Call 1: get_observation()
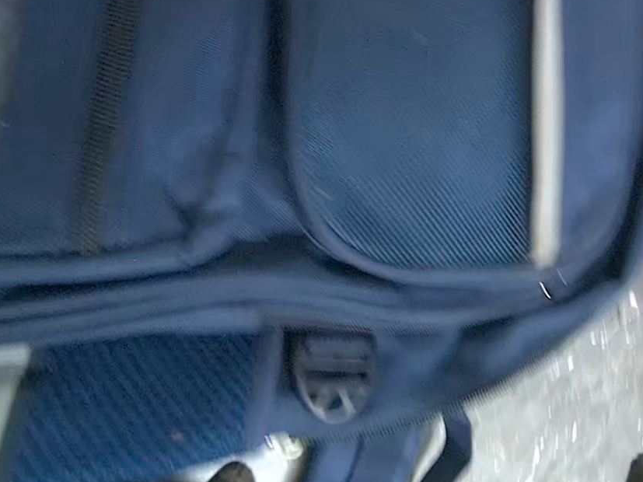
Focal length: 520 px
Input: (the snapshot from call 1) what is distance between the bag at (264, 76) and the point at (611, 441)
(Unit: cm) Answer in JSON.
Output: {"answer_cm": 34.0}
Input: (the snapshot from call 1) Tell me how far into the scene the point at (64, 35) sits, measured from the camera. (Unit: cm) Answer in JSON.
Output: {"answer_cm": 16.9}
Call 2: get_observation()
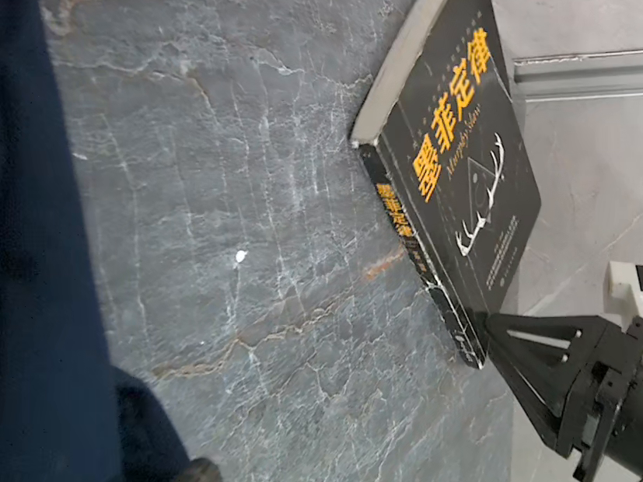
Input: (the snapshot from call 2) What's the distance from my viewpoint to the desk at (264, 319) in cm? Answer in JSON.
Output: {"answer_cm": 19.1}
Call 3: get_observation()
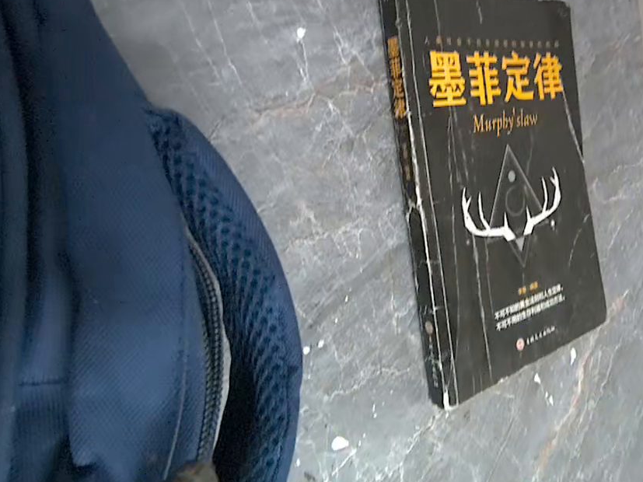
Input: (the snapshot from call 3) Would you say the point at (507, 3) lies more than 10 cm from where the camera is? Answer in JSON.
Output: {"answer": true}
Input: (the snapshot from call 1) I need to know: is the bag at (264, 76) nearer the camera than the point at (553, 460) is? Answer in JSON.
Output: {"answer": true}
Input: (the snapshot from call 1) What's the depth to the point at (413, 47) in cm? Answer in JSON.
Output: {"answer_cm": 19.3}
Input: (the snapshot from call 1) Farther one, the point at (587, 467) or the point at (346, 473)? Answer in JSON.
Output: {"answer": "point at (587, 467)"}
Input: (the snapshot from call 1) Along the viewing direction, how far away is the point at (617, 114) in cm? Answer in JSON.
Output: {"answer_cm": 21.9}
